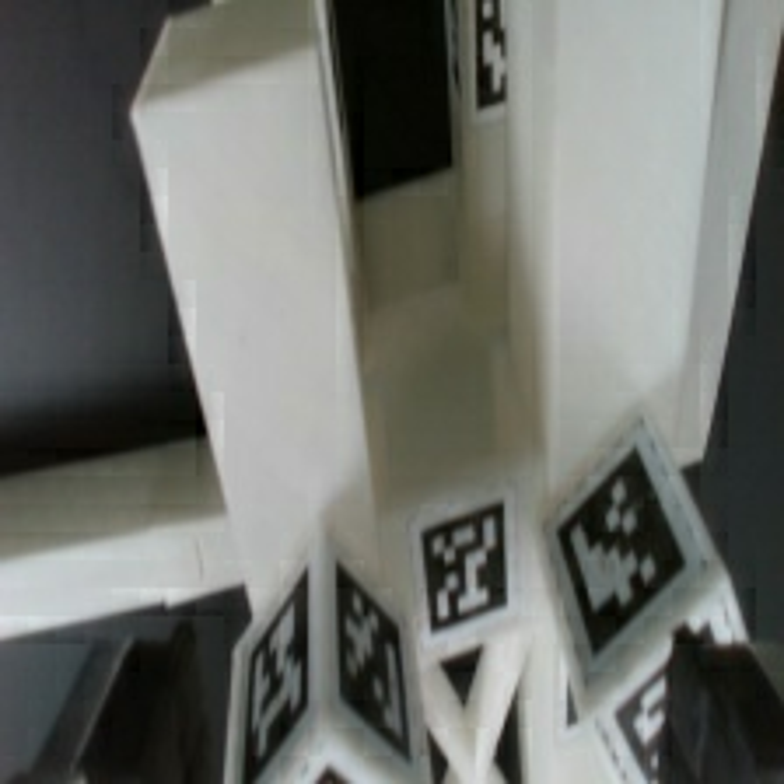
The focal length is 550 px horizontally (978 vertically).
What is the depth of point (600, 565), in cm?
11.6
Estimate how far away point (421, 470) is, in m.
0.133
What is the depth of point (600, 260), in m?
0.111
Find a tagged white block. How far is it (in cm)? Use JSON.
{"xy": [323, 691], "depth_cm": 10.2}
